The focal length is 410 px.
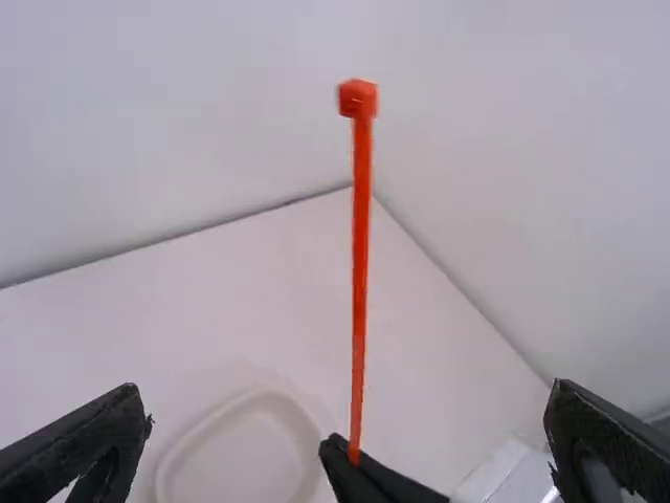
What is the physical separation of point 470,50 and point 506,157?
0.222 m

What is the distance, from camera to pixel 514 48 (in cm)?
75.7

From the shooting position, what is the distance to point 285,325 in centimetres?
63.0

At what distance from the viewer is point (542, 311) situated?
33.92 inches

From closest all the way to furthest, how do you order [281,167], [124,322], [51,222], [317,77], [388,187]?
[51,222] < [124,322] < [317,77] < [281,167] < [388,187]

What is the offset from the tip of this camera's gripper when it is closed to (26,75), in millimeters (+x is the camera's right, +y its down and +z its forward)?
(-258, -180, 234)

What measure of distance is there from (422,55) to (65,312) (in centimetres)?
70.0

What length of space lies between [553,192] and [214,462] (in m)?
0.735

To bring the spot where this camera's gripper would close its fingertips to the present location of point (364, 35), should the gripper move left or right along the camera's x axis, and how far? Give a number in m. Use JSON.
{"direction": "right", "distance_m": 0.030}

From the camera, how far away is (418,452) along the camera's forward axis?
610mm

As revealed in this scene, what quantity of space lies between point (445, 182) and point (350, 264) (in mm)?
301

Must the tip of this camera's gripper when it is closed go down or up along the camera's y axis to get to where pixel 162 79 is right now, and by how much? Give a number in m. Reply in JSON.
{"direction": "up", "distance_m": 0.216}

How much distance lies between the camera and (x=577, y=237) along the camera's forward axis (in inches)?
30.88

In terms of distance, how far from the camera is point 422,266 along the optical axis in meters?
0.936

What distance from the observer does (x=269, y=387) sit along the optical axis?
0.515 meters

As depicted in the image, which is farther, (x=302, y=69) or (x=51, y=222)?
(x=302, y=69)

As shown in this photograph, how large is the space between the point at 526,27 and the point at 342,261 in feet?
1.787

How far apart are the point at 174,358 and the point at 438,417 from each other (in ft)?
1.398

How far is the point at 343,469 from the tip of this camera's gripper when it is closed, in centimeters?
13.5

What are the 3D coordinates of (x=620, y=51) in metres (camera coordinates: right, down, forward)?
(0.456, -0.336, 0.668)

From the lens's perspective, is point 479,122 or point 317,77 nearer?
point 317,77

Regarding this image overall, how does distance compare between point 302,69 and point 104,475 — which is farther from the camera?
point 302,69

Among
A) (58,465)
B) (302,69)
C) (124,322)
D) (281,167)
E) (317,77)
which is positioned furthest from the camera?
(281,167)

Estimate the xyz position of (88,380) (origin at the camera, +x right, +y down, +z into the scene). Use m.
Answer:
(-0.281, 0.138, 0.444)

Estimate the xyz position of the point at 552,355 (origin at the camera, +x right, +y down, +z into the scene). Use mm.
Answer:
(448, 216, 873)

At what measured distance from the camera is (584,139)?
28.85 inches

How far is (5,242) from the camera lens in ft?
1.436
